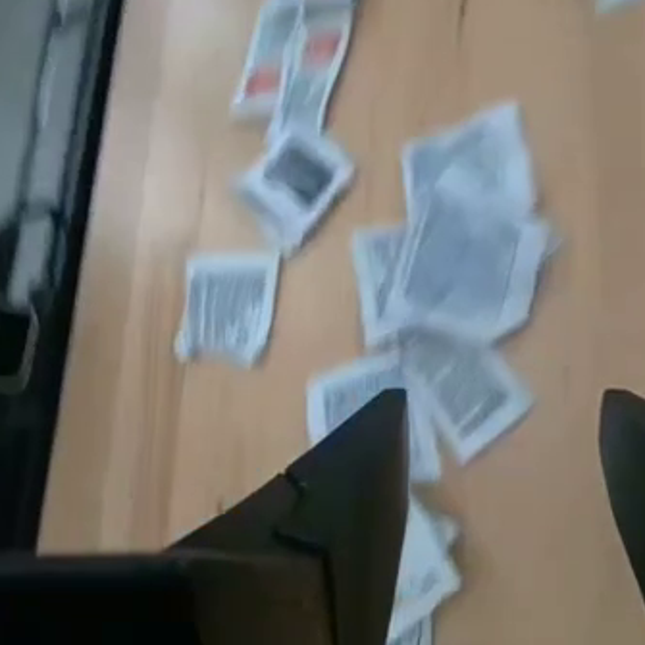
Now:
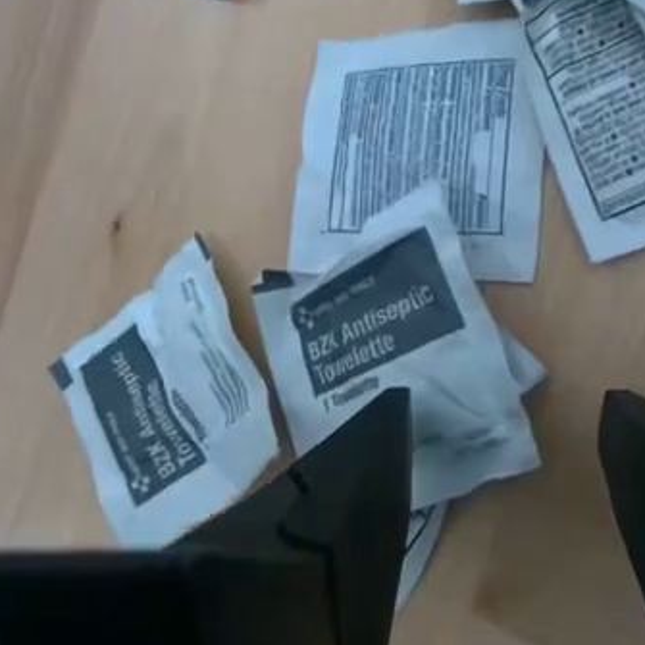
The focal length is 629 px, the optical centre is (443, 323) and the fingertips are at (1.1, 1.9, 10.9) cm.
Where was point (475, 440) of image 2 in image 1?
[433, 576]
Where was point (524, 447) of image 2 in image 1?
[454, 577]
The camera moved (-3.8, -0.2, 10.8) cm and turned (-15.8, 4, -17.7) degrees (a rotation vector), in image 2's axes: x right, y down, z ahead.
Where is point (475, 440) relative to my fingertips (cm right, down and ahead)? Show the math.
Match in image 1: (433, 576)
Lens distortion: small
Without the rotation = (433, 576) rotated by (15.8, -4, 17.7) degrees = (345, 374)
Disparity in x = 345 − 475 = -130 px
Pixels from centre = 345 − 443 = -98 px
Depth = (focal length × move right − pixels from centre × move ahead) ÷ disparity = (629 × (-3.8) − (-98) × 10.8) ÷ (-130) = (-2390.2 − (-1058.4)) ÷ (-130) = -1331.8 ÷ (-130) = 10.2 cm
Right of the camera = (x − centre x) × depth ÷ focal length = (475 − 443) × 10.2 ÷ 629 = 0.5 cm
Down from the camera = (y − centre y) × depth ÷ focal length = (440 − 323) × 10.2 ÷ 629 = 1.9 cm
From the fingertips = (right, down, depth) − fingertips = (0.5, 1.9, 10.2) − (1.1, 1.9, 10.9) = (-0.6, 0.0, -0.7) cm
Between the fingers? yes
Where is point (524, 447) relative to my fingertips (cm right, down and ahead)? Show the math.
Match in image 1: (454, 577)
Lens distortion: small
Without the rotation = (454, 577) rotated by (15.8, -4, 17.7) degrees = (364, 380)
Disparity in x = 364 − 524 = -160 px
Pixels from centre = 364 − 443 = -79 px
Depth = (focal length × move right − pixels from centre × move ahead) ÷ disparity = (629 × (-3.8) − (-79) × 10.8) ÷ (-160) = (-2390.2 − (-853.2)) ÷ (-160) = -1537 ÷ (-160) = 9.6 cm
Right of the camera = (x − centre x) × depth ÷ focal length = (524 − 443) × 9.6 ÷ 629 = 1.2 cm
Down from the camera = (y − centre y) × depth ÷ focal length = (447 − 323) × 9.6 ÷ 629 = 1.9 cm
From the fingertips = (right, down, depth) − fingertips = (1.2, 1.9, 9.6) − (1.1, 1.9, 10.9) = (0.1, 0.0, -1.3) cm
Between the fingers? yes
